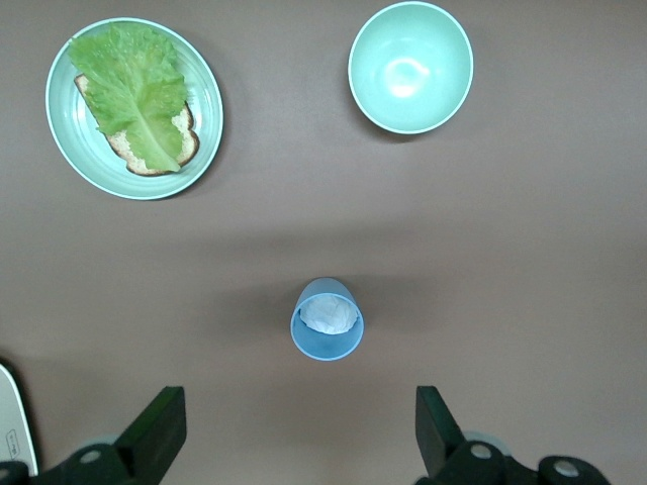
Tell me the distance between the camera and point (142, 392).
1) 9.3 inches
2) 21.5 inches
3) 14.2 inches
2)

What's the distance to point (475, 312) from the camera position?
1) 87.9 inches
2) 21.1 inches
3) 54.7 inches
4) 34.0 inches
2)

Estimate how far the green plate at (206, 95) lies from point (475, 312) in the physical scene.
1) 11.6 inches
2) 5.1 inches
3) 7.7 inches
4) 17.5 inches
4)

Find the depth of point (532, 247).
1) 7.8 inches
2) 12.6 inches
3) 4.8 inches
4) 20.5 inches
4)

Along the viewing direction, how far away is the green plate at (206, 95)?
1) 10.8 inches
2) 18.1 inches
3) 30.3 inches
2)

